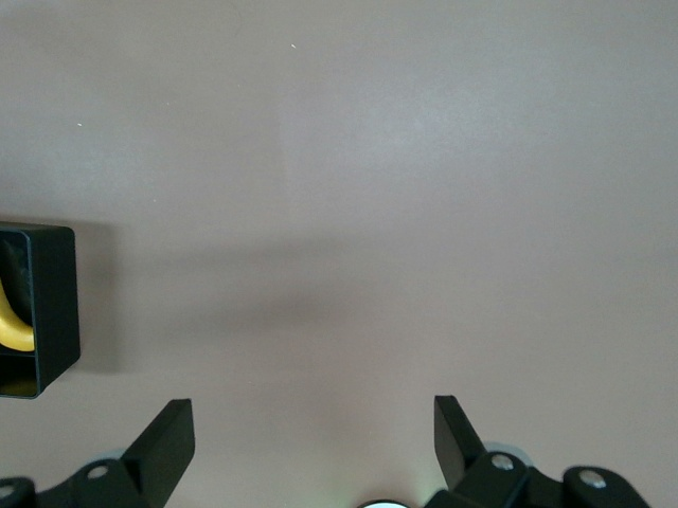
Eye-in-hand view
Operator: how about pixel column 236, row 268, is it farther than 49 cm from the camera
True or false?
Robot: true
Operator: I need to know: is pixel column 648, row 139 nearer the camera than pixel column 313, row 457 is? True or false?
Robot: true
Operator: What distance is pixel column 212, row 191 from the camera at in cm?
Robot: 61.5
Operator: How much distance separates the camera from pixel column 488, row 310 in cm?
Robot: 63.0
